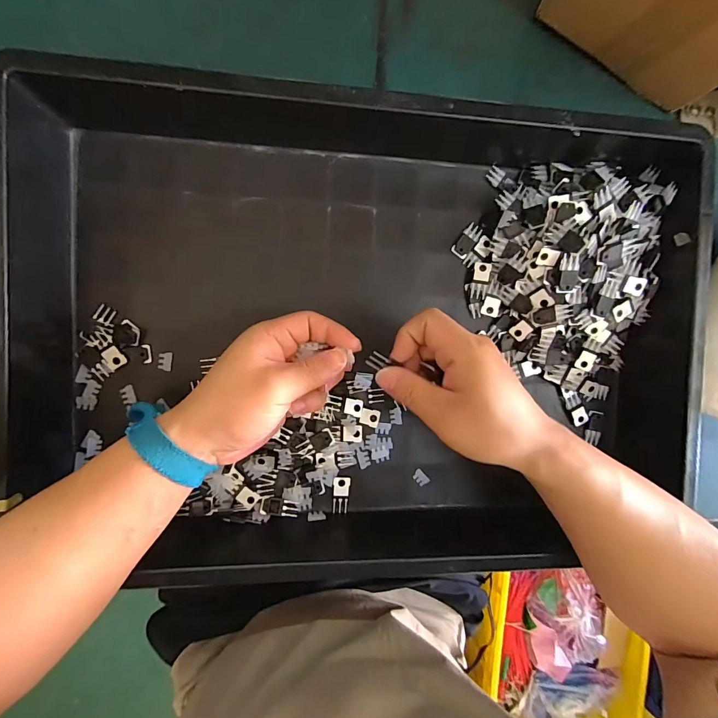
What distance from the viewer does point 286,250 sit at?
0.344 metres

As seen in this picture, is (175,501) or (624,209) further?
(624,209)

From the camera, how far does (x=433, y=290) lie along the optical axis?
361 millimetres

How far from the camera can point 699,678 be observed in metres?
0.267

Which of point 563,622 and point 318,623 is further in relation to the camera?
point 563,622

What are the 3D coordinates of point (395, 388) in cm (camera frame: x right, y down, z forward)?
(2.6, 2.0, 27.3)

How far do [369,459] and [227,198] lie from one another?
269 mm

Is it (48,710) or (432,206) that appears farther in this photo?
(48,710)

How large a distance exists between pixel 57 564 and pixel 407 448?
0.883ft

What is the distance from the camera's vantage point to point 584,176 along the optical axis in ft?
1.150

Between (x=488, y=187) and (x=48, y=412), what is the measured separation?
0.438 metres

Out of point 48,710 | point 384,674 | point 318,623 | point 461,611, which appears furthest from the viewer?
point 48,710

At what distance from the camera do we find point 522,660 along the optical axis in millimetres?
1105

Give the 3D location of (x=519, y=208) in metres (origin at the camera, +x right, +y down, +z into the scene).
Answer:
(0.147, -0.139, 0.351)

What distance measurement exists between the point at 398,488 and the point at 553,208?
294 mm

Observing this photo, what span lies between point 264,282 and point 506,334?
0.768ft

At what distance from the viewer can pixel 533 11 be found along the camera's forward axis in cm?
36.2

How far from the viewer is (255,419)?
24.0cm

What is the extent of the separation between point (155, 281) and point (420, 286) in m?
0.235

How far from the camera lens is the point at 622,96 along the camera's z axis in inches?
15.05

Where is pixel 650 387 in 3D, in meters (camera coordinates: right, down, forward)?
(0.301, 0.028, 0.406)

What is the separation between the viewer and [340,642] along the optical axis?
0.348 meters

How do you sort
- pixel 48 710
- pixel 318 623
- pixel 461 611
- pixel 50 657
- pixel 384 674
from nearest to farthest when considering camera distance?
pixel 50 657
pixel 384 674
pixel 318 623
pixel 461 611
pixel 48 710
